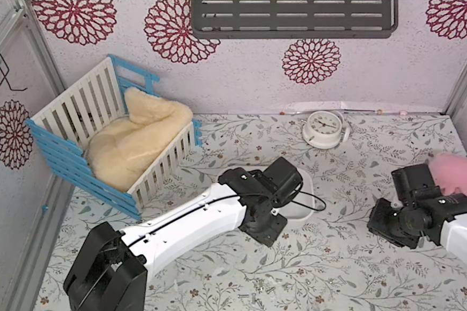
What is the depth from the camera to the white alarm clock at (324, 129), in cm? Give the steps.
Edges: (301, 129), (348, 129)
Actual span ≈ 13.8 cm
Apparent span = 348 − 301 = 47 px
Focal length ≈ 400 px
Depth = focal length × actual span / apparent span = 400 × 13.8 / 47 = 117.4 cm
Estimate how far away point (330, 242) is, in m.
0.968
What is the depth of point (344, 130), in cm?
115.2
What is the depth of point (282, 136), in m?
1.193
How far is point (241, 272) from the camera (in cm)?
92.0
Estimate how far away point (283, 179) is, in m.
0.663
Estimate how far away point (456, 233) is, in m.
0.567
